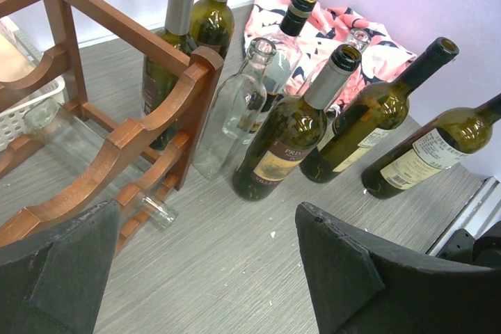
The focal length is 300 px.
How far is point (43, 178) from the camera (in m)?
0.46
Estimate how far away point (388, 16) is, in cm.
71.2
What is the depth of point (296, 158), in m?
0.39
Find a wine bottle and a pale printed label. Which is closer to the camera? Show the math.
Wine bottle: pixel (374, 114), depth ~ 41.4 cm
Pale printed label: pixel (431, 156), depth ~ 46.2 cm
Comparison: 41.4 < 46.2
Closer: wine bottle
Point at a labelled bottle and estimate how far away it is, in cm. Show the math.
Position in the image: (454, 136)
Endpoints: (427, 124), (451, 165)
Span in pixels = sqrt((451 - 427)**2 + (165 - 124)**2) = 48 px
Actual span ~ 7.3 cm
Depth = focal length * actual span / span in pixels = 300 * 7.3 / 48 = 45.6 cm
